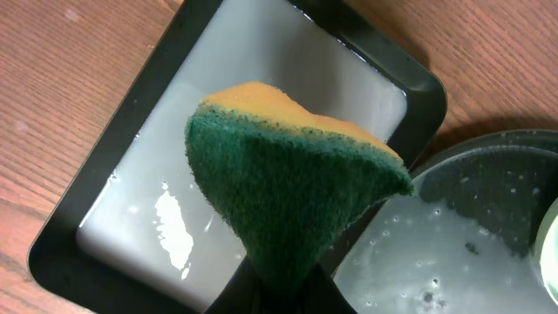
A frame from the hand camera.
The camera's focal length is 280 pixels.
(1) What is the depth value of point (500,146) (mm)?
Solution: 248 mm
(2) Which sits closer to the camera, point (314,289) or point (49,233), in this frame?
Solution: Point (314,289)
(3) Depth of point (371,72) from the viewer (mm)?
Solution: 228 mm
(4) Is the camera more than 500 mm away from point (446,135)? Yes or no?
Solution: No
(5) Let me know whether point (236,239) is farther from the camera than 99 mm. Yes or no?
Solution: Yes
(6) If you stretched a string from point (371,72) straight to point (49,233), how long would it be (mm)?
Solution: 263 mm
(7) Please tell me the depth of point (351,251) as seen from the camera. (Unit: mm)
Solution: 253 mm
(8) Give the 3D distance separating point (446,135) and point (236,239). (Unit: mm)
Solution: 205 mm
